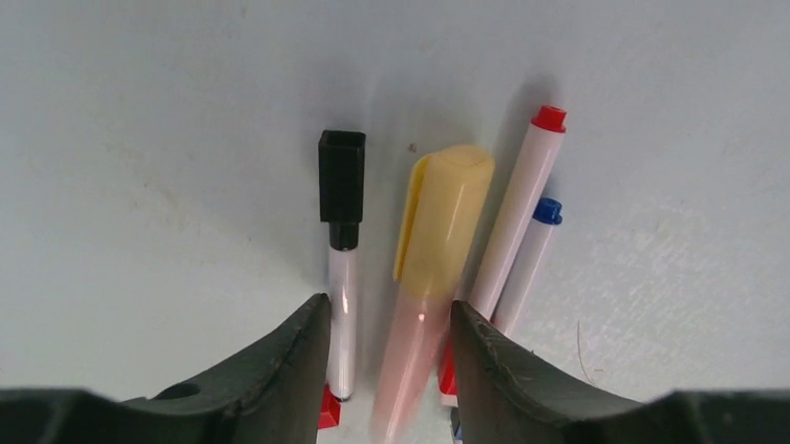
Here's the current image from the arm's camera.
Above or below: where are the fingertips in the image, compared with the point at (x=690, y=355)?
Above.
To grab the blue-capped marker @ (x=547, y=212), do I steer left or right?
Right.
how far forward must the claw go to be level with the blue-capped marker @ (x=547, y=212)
13 mm.
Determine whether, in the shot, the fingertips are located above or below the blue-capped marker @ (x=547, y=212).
Below.
